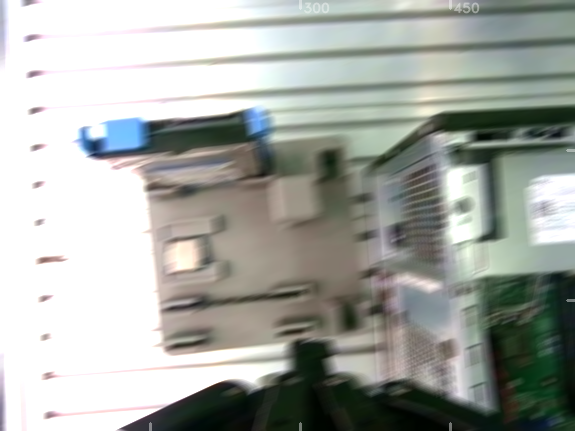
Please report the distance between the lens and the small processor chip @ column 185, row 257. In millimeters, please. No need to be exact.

356 mm

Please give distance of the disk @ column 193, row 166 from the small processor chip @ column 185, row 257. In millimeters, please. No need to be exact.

127 mm

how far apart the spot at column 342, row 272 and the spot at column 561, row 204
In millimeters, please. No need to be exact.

198 mm

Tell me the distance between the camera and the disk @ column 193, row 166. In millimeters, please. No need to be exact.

260 mm

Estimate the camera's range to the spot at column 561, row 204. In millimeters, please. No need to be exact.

223 mm

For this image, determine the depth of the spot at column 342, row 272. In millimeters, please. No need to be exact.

370 mm

